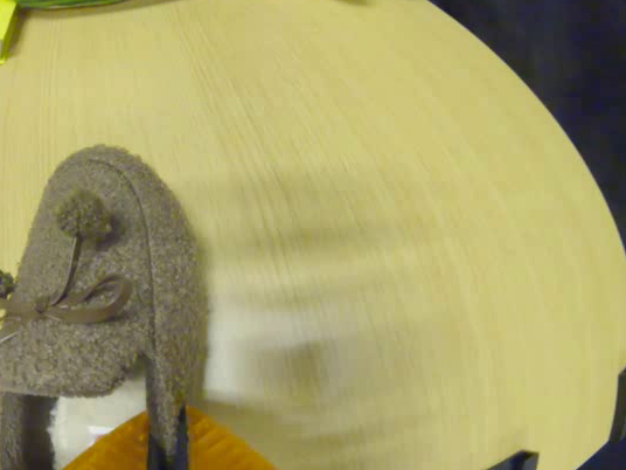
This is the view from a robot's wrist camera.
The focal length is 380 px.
Estimate how far the spot at pixel (232, 26) lies from the spot at pixel (55, 391) in the physical scene. Round it.
I get 35 centimetres.
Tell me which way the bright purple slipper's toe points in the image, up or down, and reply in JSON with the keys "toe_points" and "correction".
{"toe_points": "up", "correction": "The slipper is greyish brown, not bright purple."}
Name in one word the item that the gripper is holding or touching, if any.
Slipper
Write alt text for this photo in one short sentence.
A fuzzy slipper with a bow and pom-pom rests on a pale wood-grain table.
i need the depth for the wooden tabletop @ (339, 185)
Round it.
24 centimetres from the camera.
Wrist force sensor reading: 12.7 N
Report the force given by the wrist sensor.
12.7 N
